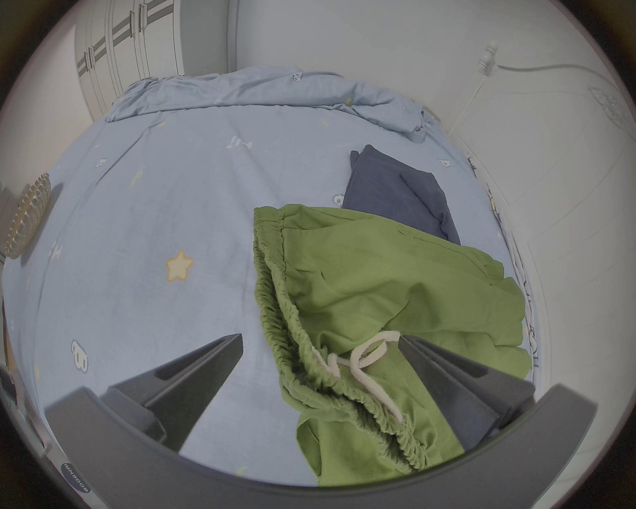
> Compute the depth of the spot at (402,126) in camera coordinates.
The camera is 403 mm from the spot at (402,126).
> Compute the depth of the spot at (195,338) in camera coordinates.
The camera is 128 mm from the spot at (195,338).
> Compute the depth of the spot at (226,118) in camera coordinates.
The camera is 311 mm from the spot at (226,118).
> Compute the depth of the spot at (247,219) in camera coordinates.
The camera is 195 mm from the spot at (247,219).
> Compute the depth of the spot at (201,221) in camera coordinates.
The camera is 182 mm from the spot at (201,221).
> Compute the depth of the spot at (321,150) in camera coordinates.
The camera is 291 mm from the spot at (321,150).
